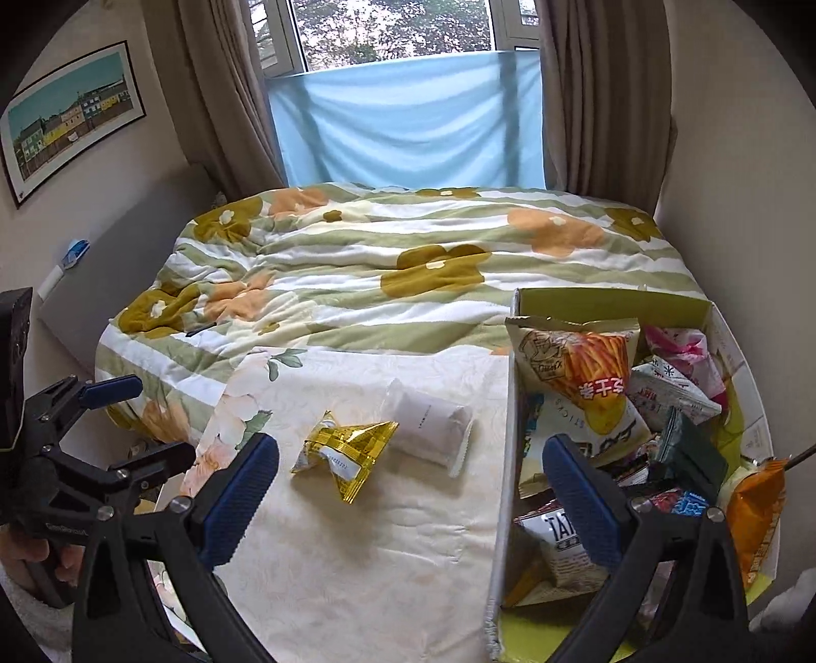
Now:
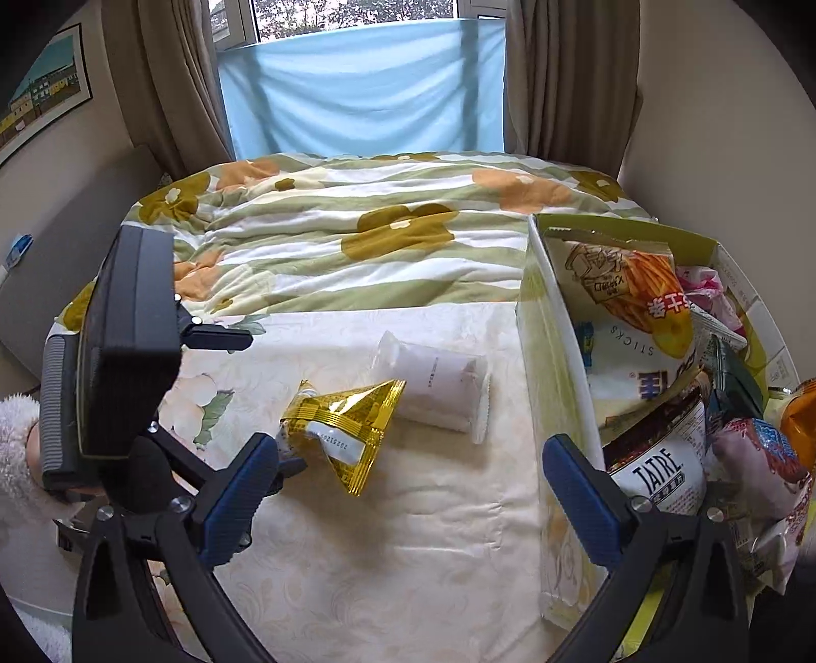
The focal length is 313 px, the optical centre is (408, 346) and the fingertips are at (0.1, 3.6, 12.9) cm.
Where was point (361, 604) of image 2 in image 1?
[344, 588]
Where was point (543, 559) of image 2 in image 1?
[493, 579]
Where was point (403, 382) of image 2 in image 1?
[396, 424]
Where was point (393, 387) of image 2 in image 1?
[389, 427]
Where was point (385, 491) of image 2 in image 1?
[377, 504]
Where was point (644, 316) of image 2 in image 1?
[577, 396]
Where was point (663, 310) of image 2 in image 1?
[591, 394]
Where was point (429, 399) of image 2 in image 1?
[418, 438]
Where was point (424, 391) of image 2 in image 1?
[415, 431]
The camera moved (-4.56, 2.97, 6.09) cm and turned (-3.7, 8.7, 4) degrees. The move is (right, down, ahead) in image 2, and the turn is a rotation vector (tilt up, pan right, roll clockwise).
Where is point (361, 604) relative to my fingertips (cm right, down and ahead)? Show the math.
In image 1: (344, 588)
Lens distortion: noticeable, but triangulation still works here
Corrected for the turn = (344, 588) rotated by (3.7, -8.7, -4) degrees = (313, 571)
Disparity in x = 313 - 361 = -48 px
Pixels from centre = 313 - 408 = -95 px
Depth = (focal length * move right - pixels from centre * move ahead) / disparity = (313 * (-4.56) - (-95) * 6.09) / (-48) = (-1427.28 - (-578.55)) / (-48) = -848.73 / (-48) = 17.7 cm
Right of the camera ~ -3.6 cm
Down from the camera ~ 19.7 cm
From the fingertips = (right, down, depth) - fingertips = (-3.6, 19.7, 17.7) - (0.1, 3.6, 12.9) = (-3.7, 16.1, 4.8) cm
Between the fingers? no
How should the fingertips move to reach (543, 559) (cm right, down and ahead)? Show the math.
In image 1: (493, 579)
Lens distortion: too large to triangulate
Depth ~ 17.4 cm
Right of the camera ~ 9.9 cm
Down from the camera ~ 15.6 cm
From the fingertips = (right, down, depth) - fingertips = (9.9, 15.6, 17.4) - (0.1, 3.6, 12.9) = (9.8, 12.0, 4.5) cm
Between the fingers? no
